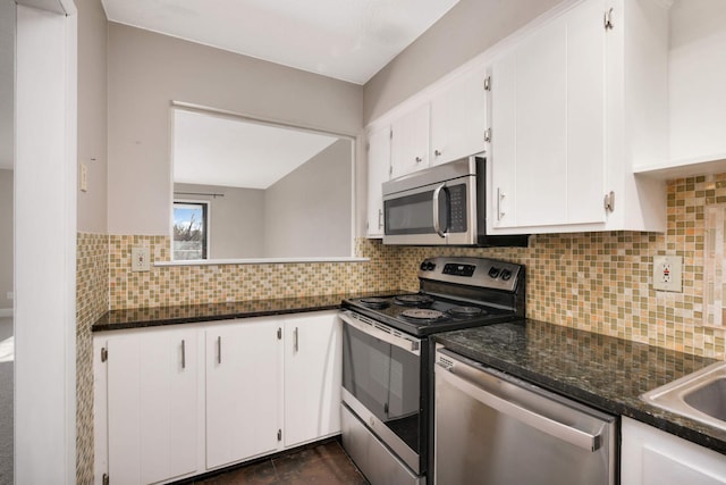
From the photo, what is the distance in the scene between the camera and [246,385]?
75.3 inches

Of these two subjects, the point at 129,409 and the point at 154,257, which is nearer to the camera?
the point at 129,409

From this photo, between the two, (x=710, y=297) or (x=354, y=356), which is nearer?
(x=710, y=297)

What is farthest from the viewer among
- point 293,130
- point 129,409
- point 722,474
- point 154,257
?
point 293,130

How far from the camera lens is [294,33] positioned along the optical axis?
2092 mm

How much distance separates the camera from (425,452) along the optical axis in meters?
1.49

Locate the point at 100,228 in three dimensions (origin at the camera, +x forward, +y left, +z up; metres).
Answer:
(1.78, 1.30, 0.07)

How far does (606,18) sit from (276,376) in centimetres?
212

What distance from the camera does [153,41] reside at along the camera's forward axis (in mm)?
2064

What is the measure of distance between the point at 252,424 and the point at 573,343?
1.62 metres

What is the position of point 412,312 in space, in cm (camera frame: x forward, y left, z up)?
(176, -24, -34)

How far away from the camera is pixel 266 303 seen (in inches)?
86.1

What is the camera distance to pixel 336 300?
2.31 m

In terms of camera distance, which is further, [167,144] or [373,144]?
[373,144]

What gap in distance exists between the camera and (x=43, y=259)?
124 cm

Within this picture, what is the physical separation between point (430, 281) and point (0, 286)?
671 cm

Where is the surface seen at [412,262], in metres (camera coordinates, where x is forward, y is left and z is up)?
(2.70, -0.37, -0.15)

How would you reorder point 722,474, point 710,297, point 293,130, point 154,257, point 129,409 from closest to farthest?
point 722,474 < point 710,297 < point 129,409 < point 154,257 < point 293,130

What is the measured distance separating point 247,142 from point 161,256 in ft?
3.02

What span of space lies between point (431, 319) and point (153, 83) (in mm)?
2021

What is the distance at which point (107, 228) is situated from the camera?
1.94 m

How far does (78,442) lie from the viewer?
138 centimetres

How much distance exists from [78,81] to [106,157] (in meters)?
0.61
